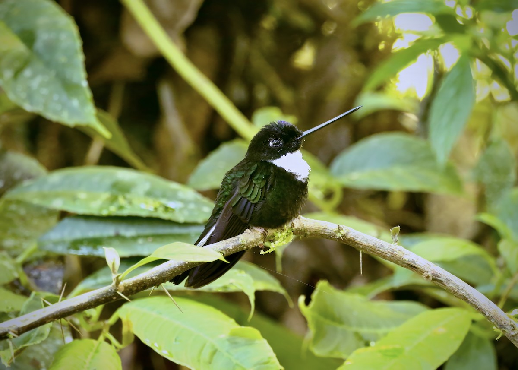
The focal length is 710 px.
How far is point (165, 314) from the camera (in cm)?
30.7
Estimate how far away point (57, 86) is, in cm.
37.2
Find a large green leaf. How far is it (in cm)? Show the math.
Pixel: (114, 194)
Edge pixels: (8, 192), (212, 203)
Apparent span = sqrt((212 - 8)**2 + (203 - 192)**2) = 204 px
Real span ~ 10.6 cm
Depth = focal length * real span / apparent span = 710 * 10.6 / 204 = 36.9 cm
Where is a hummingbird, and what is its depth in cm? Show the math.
Pixel: (256, 193)
Edge pixels: (188, 286), (360, 105)
Apparent span = sqrt((360 - 188)**2 + (286 - 105)**2) = 250 px
Real span ~ 10.2 cm
Depth = focal length * real span / apparent span = 710 * 10.2 / 250 = 29.0 cm
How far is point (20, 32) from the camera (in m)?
0.392
